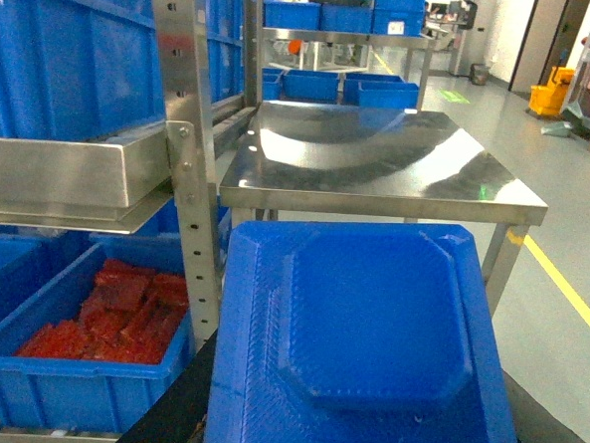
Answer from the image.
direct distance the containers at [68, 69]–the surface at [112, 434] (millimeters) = 623
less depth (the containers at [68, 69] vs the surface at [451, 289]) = surface at [451, 289]
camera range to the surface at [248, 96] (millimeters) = 1146
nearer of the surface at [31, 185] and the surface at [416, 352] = surface at [416, 352]
